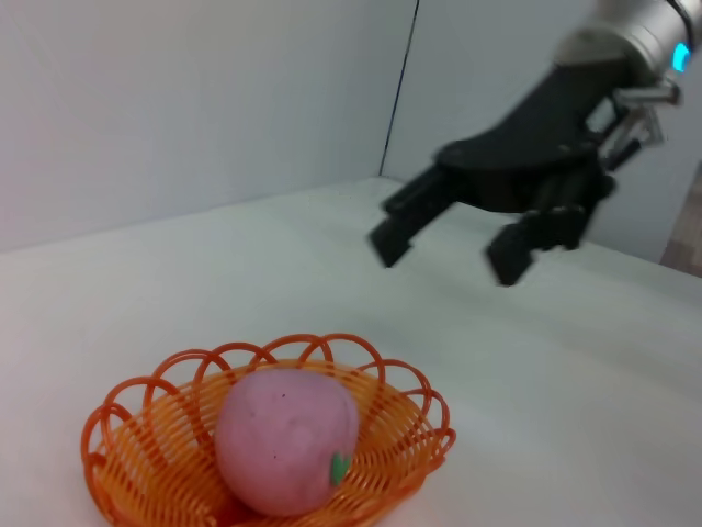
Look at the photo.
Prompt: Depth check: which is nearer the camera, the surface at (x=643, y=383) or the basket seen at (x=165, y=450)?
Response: the basket seen at (x=165, y=450)

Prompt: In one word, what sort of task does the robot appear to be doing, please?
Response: Grasping

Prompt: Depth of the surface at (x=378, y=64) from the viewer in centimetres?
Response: roughly 80.7 cm

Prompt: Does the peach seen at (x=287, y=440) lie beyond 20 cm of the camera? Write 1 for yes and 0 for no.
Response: 1

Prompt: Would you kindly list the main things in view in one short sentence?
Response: A pink fruit-like object in an orange basket, a dark robot gripper, a white surface and pale walls are in view.

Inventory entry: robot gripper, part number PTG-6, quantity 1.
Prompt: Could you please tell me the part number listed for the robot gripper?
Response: The part number listed for the robot gripper is PTG-6.

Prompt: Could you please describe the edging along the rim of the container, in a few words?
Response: Open, looped scallops

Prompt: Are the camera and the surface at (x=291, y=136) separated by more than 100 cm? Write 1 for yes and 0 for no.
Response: 0

